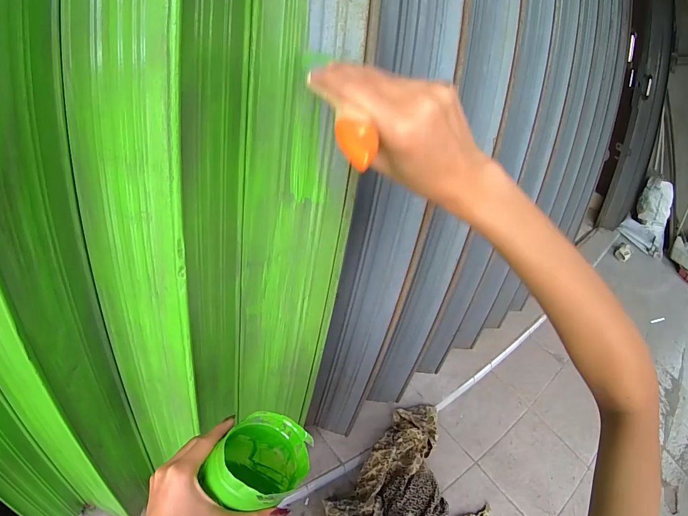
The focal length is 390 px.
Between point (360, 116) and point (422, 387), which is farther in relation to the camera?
point (422, 387)

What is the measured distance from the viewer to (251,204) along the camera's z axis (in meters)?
0.381

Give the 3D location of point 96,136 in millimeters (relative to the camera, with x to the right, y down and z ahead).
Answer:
(-190, -97, 245)

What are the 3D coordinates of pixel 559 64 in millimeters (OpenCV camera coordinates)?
(487, -396, 658)

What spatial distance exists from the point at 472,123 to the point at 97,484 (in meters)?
0.757

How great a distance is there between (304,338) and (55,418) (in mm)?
320

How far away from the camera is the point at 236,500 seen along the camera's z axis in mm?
265

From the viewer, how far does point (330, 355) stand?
66.8 centimetres

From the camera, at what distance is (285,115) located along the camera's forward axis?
0.339 metres

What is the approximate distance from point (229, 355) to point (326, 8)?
0.412 metres

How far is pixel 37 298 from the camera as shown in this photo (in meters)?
0.243

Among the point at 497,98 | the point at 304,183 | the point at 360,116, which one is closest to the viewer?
the point at 360,116

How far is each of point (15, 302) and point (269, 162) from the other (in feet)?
0.868

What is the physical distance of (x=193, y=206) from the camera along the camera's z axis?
29.1 cm

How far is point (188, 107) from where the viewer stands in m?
0.239

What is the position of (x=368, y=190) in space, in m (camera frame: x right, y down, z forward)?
(0.033, -0.087, 0.502)

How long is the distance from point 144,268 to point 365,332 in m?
0.397

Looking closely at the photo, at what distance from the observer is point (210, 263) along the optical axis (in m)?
0.349

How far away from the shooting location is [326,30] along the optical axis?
0.300 m

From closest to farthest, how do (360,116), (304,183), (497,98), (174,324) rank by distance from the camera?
(360,116)
(174,324)
(304,183)
(497,98)

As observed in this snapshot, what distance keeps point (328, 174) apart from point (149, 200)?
0.583ft

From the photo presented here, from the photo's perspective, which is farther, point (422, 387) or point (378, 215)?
point (422, 387)

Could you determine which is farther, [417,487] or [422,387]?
[422,387]
